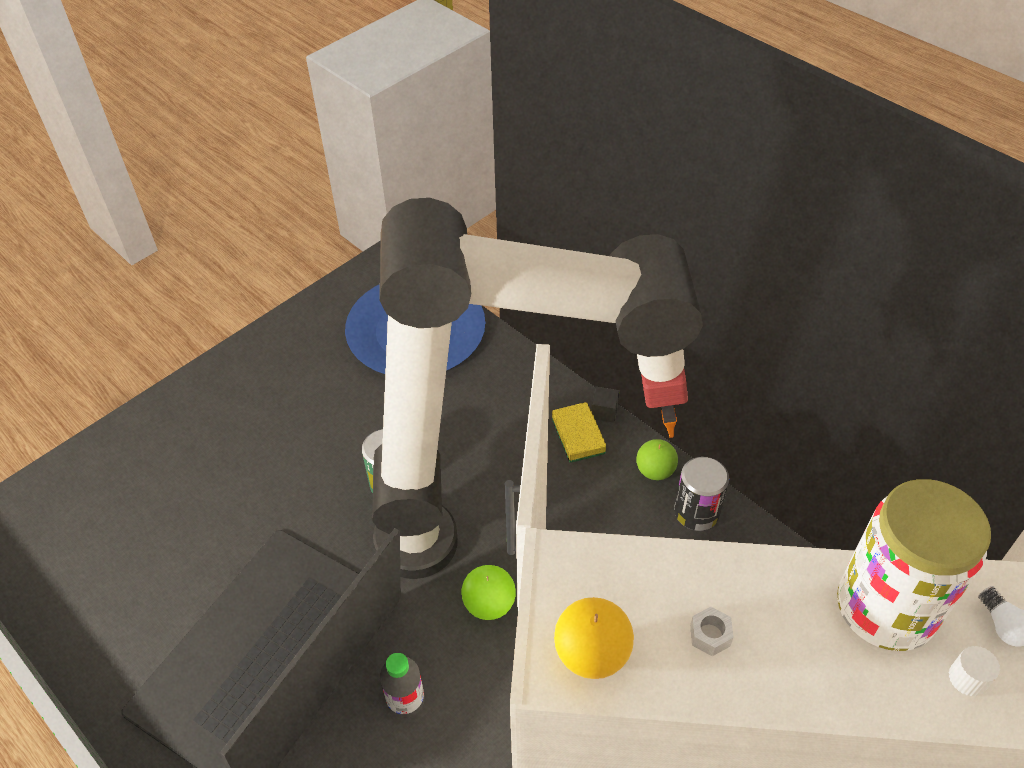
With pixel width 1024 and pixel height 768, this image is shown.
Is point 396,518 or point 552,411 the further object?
point 552,411

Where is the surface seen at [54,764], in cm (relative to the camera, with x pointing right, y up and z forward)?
(-92.8, -77.2, 202.5)

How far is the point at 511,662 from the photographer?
1.48m

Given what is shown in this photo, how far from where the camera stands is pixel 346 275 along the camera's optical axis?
6.574 ft

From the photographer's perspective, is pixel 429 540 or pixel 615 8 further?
pixel 615 8

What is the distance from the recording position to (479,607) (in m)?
1.47

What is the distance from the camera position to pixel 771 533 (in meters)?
1.61

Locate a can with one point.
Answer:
[701,493]

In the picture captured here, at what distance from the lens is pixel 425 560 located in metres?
1.55

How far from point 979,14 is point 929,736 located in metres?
3.36

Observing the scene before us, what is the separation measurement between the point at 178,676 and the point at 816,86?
1.28 m

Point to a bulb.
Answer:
[1004, 617]

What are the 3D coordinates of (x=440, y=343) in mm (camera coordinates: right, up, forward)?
(-86, 49, 1201)

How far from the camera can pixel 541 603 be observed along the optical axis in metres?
0.86

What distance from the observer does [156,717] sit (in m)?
1.42

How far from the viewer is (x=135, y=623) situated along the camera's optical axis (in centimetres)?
152.5

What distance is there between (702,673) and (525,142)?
1.49m

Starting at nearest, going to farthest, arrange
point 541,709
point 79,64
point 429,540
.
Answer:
point 541,709 → point 429,540 → point 79,64

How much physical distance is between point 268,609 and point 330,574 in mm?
106
